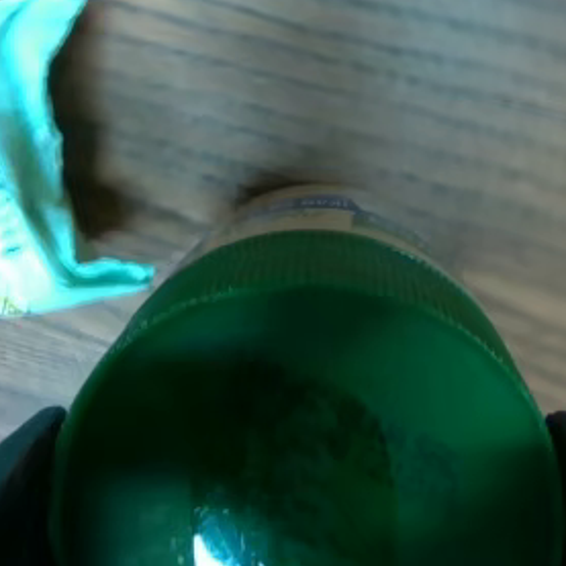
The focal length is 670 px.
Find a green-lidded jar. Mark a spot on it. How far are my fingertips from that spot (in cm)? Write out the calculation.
Where the fingertips would meet: at (325, 447), depth ≈ 9.5 cm
Green-lidded jar: at (303, 432), depth ≈ 7.4 cm
Forward = object depth - fingertip depth = 7.4 - 9.5 = -2.1 cm
Right of the fingertips ≈ -0.2 cm
Down from the fingertips ≈ -0.9 cm
Total distance = √(forward² + right² + down²) = √((-2.1)² + (-0.2)² + (-0.9)²) = 2.3 cm
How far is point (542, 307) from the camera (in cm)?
18.3
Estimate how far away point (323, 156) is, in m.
0.174
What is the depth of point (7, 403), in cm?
18.6
